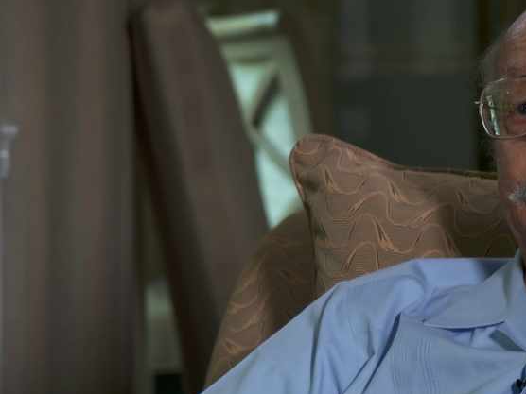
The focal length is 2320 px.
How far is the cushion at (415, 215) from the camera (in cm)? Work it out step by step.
Edges: (307, 216), (495, 178)
True size ~ 14.9 cm
Size in pixels = sqrt((495 - 307)**2 + (216 - 178)**2) = 192 px
Depth = focal length * true size / size in pixels = 2320 * 14.9 / 192 = 180.0 cm
